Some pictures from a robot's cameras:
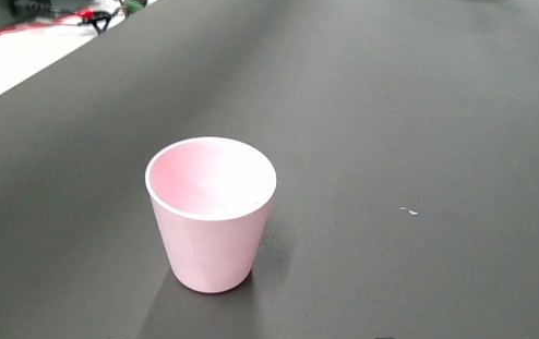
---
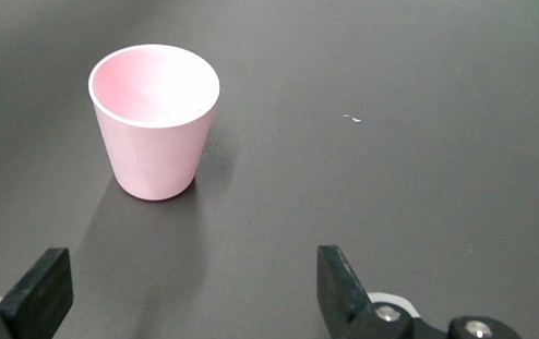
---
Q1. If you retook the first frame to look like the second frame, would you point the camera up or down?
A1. Down.

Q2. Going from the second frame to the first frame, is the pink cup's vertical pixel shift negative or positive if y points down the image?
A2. Positive.

